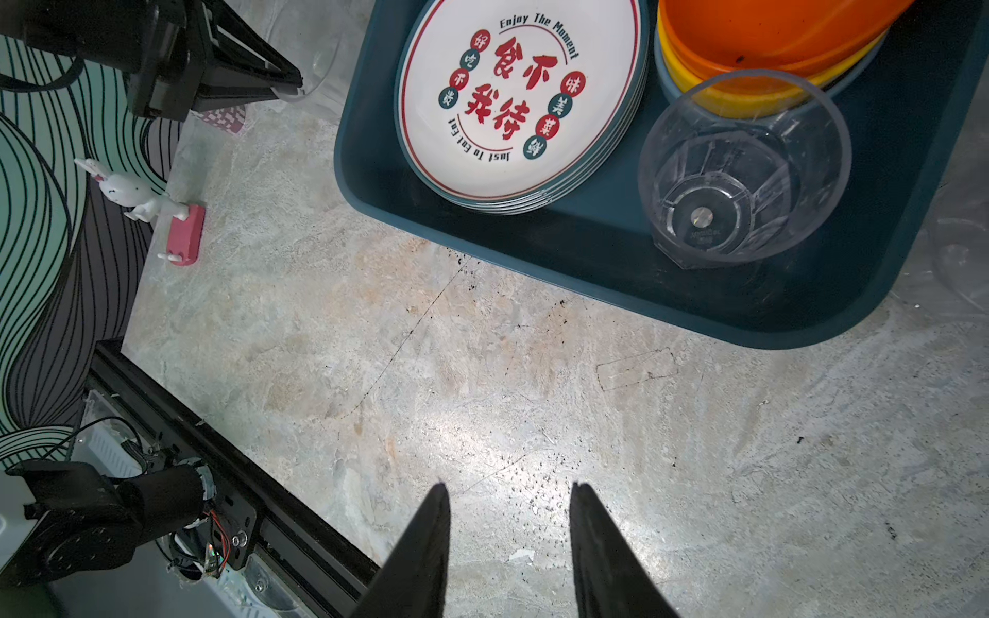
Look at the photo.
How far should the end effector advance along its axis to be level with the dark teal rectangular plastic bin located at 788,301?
Approx. 125 mm.

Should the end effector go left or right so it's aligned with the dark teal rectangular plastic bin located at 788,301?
From what I can see, right.

